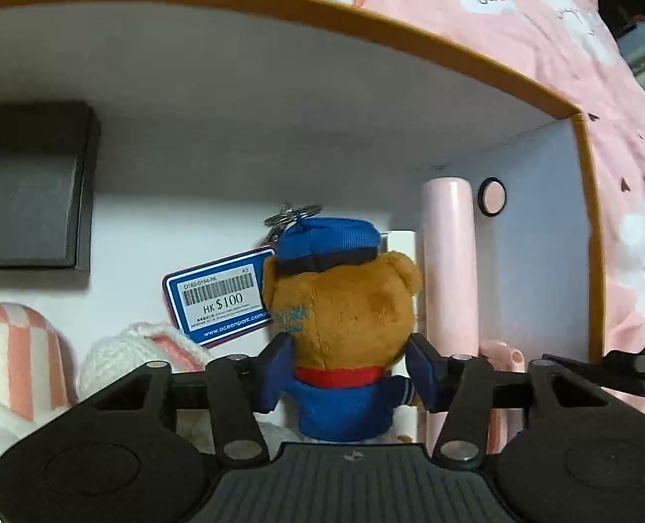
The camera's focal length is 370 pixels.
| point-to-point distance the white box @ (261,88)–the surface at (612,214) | 29.5 centimetres |
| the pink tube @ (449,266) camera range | 17.7 centimetres |
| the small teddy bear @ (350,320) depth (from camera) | 13.2 centimetres |
